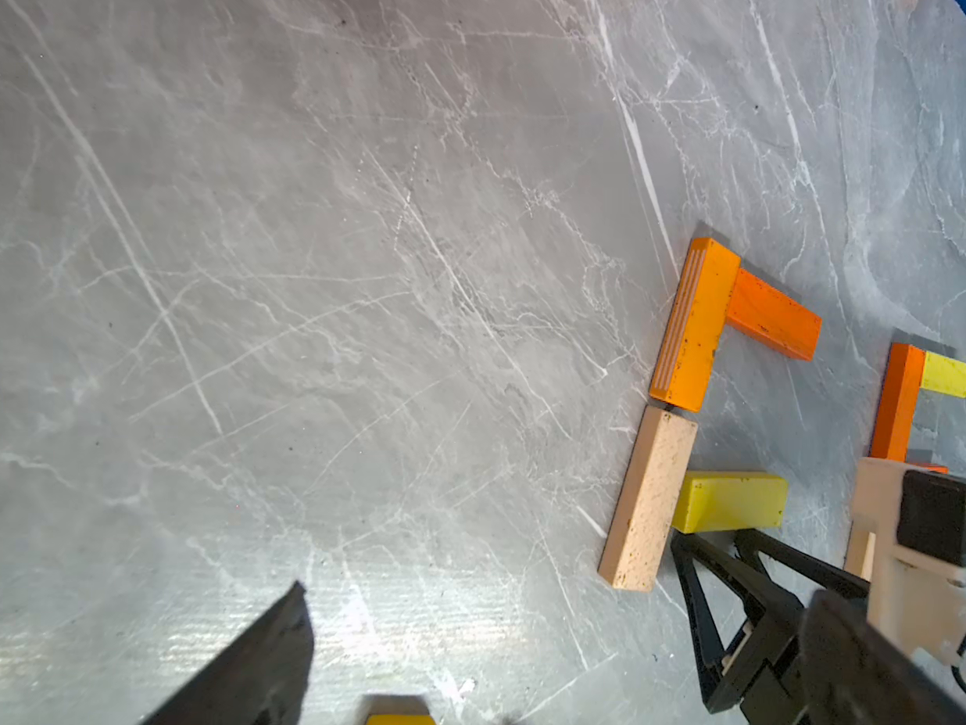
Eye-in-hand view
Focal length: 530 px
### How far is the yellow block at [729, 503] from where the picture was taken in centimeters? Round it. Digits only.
31

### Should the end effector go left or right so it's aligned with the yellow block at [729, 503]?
right

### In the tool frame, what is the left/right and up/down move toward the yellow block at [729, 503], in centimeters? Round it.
right by 10 and down by 14

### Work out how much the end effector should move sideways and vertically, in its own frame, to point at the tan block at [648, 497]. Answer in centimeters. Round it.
right by 5 and down by 11

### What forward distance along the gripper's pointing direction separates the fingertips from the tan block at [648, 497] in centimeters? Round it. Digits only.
14

